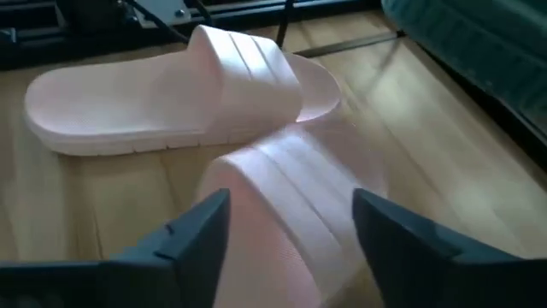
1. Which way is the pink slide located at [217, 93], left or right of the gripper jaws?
Left, no doubt.
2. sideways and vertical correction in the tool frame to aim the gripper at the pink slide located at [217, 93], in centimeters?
Aligning the claw with the pink slide located at [217, 93] in gripper coordinates takes 5.3 centimeters to the left and 2.4 centimeters up.
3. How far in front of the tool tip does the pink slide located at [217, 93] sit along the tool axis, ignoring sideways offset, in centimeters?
The pink slide located at [217, 93] is 11.8 centimeters ahead.
